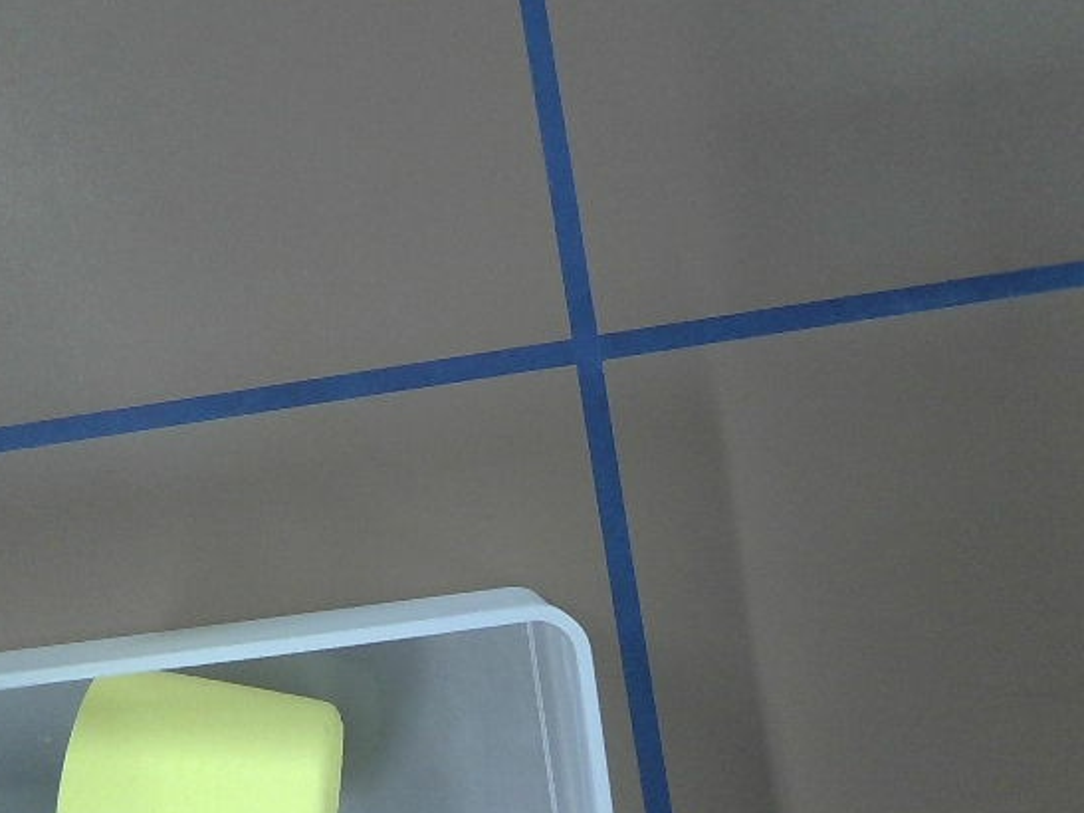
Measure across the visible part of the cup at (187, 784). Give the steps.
Actual size: about 8.7 cm
Endpoints: (62, 784), (337, 784)
Apparent size = 337 - 62 = 275 px
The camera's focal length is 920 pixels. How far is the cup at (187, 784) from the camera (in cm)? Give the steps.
Depth = focal length * actual size / apparent size = 920 * 8.7 / 275 = 29.1 cm
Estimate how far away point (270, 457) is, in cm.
36.1
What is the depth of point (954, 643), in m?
0.343
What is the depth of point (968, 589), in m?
0.343
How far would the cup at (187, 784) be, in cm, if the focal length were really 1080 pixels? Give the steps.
Depth = focal length * actual size / apparent size = 1080 * 8.7 / 275 = 34.2 cm
